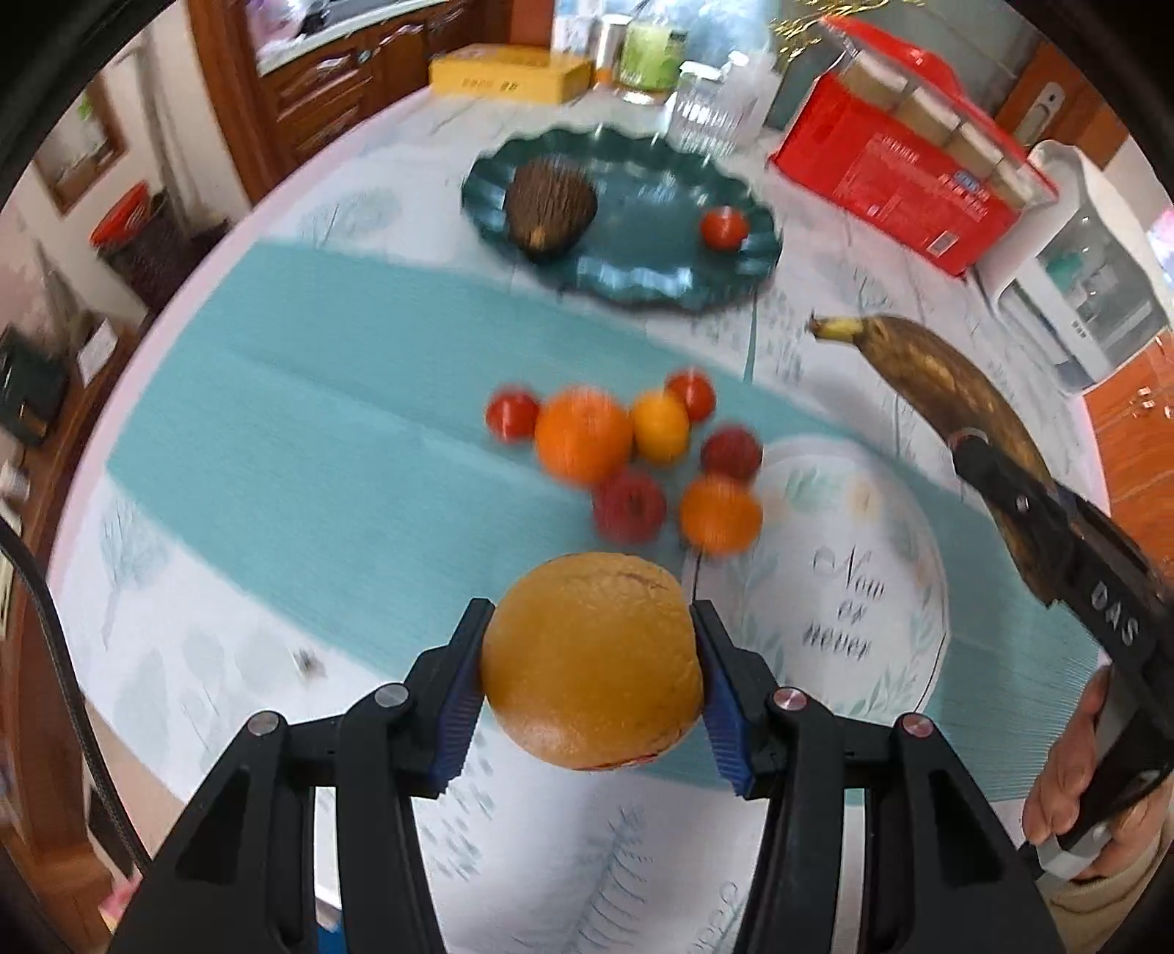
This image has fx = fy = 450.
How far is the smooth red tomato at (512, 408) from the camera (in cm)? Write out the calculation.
Real size ~ 2.7 cm
Edge pixels: (504, 442), (518, 388)
Apparent size = sqrt((518 - 504)**2 + (442 - 388)**2) = 56 px
Depth = focal length * real size / apparent size = 450 * 2.7 / 56 = 21.7 cm
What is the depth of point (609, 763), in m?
0.087
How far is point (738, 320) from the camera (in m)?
0.279
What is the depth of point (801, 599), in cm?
22.1
